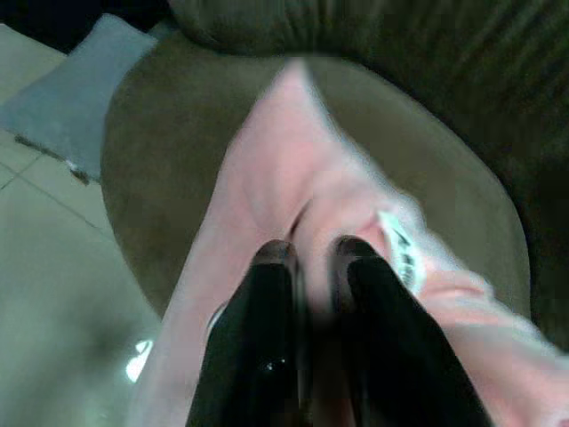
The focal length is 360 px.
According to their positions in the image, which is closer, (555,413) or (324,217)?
(555,413)

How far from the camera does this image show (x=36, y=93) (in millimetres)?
820

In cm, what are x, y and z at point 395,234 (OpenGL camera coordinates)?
(3.4, -0.8, -11.0)

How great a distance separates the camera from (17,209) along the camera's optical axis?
2.720 feet

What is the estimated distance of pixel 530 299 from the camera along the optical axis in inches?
20.55

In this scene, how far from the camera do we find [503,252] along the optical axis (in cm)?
53.5

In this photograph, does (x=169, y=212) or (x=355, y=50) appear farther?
(x=355, y=50)

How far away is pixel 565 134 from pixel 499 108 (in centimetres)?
9.2

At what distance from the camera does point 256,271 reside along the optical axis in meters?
0.078

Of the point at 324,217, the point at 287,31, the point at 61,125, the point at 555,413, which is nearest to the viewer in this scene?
the point at 555,413

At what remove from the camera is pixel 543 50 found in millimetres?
472

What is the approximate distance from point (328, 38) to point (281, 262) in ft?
1.980

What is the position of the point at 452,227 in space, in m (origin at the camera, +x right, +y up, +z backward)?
(0.246, -0.026, -0.523)

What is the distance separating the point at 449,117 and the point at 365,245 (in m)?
0.593

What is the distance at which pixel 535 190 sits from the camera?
54.5 centimetres

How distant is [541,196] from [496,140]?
106mm

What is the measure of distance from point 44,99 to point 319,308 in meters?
0.963

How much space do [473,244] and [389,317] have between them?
524 mm

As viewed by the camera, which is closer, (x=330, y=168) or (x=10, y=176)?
(x=330, y=168)

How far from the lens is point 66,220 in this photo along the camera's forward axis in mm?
838

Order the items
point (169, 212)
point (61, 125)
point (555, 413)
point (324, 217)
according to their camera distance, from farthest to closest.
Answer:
1. point (61, 125)
2. point (169, 212)
3. point (324, 217)
4. point (555, 413)

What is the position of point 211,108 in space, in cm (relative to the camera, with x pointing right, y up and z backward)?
(-10.5, 14.3, -50.7)

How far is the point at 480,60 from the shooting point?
1.706 feet
